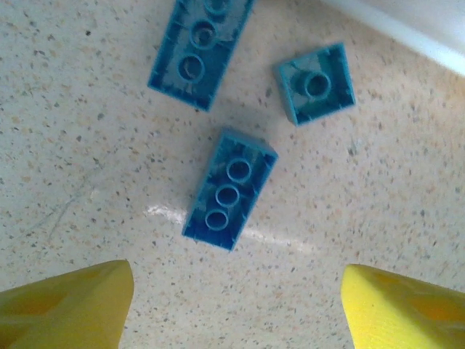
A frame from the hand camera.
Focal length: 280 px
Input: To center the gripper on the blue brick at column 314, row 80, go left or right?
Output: right
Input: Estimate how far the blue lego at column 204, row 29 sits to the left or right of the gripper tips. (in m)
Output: 0.015m to the left
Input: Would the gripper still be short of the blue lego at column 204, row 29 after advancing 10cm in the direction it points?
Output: no
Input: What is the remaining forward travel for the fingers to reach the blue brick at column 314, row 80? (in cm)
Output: 8.2cm
